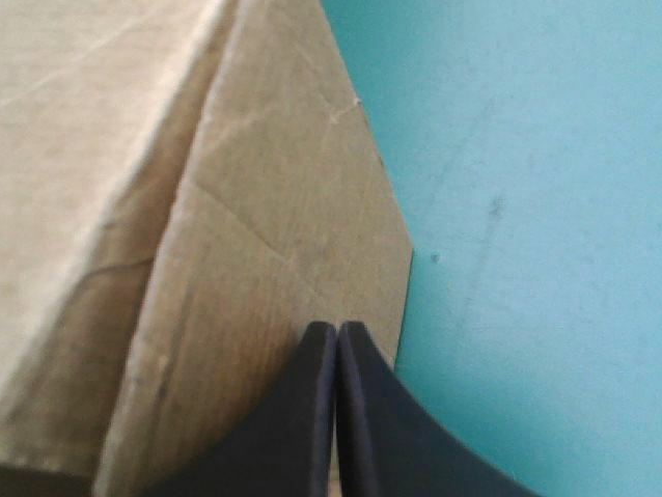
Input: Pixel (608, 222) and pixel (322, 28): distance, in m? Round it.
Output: 0.18 m
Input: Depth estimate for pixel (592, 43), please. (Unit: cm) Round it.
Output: 26 cm
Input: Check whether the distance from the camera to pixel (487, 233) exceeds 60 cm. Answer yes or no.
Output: no
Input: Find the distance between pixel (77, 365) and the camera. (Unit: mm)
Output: 68 mm
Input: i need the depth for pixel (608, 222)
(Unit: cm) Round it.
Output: 24 cm
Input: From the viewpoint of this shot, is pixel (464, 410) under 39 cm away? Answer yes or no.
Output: yes
